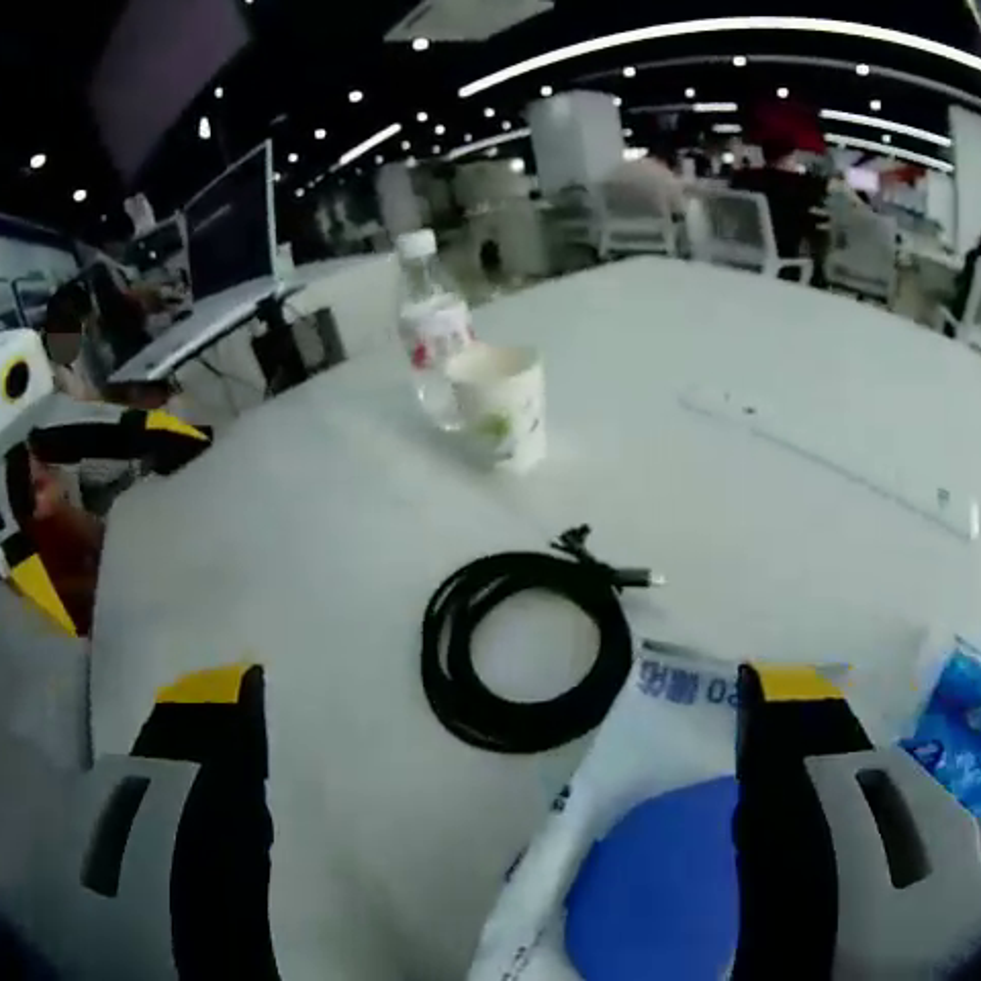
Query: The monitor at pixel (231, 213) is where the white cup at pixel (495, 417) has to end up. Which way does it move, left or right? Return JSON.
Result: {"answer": "left"}
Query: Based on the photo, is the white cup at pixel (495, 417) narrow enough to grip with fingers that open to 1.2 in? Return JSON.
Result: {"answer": false}
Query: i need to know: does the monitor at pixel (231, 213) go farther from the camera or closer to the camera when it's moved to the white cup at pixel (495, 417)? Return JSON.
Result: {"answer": "closer"}
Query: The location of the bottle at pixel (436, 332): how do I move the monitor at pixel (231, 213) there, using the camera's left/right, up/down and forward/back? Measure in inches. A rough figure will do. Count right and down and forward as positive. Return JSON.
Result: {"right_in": 15, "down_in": 12, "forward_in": -7}
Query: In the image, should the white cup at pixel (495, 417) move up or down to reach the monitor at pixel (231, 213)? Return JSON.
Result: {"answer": "up"}
